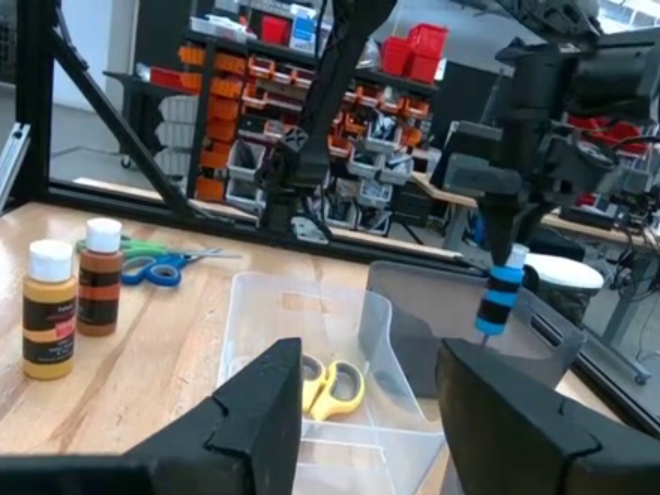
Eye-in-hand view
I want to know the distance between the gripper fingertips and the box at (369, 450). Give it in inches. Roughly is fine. 7 in
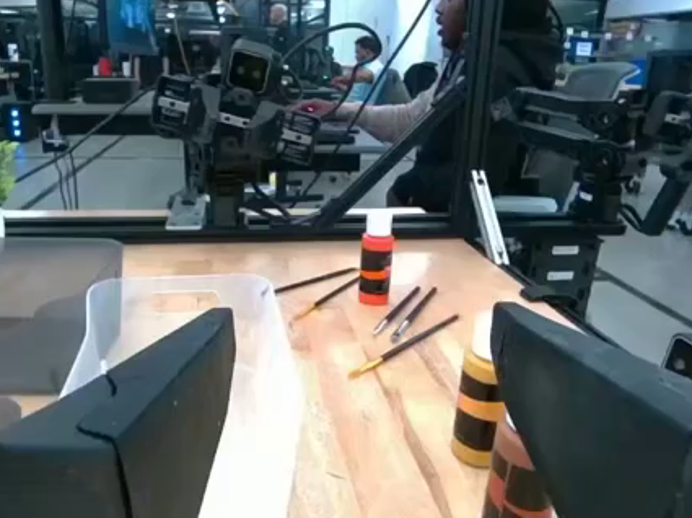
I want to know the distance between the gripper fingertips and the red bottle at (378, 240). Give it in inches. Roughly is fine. 18 in
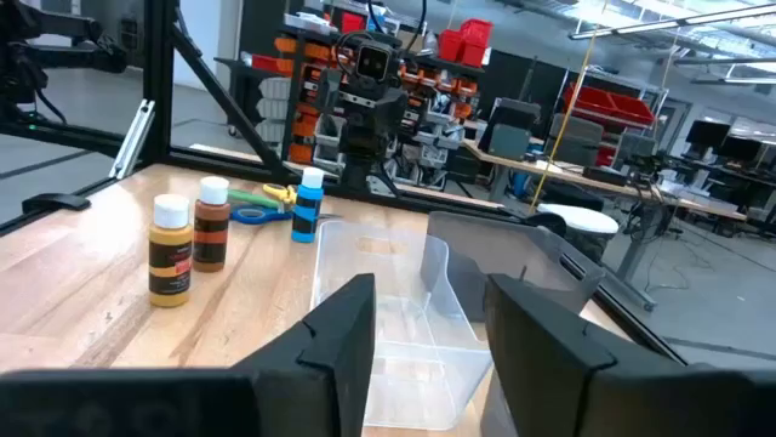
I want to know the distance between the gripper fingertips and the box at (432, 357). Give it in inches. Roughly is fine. 7 in
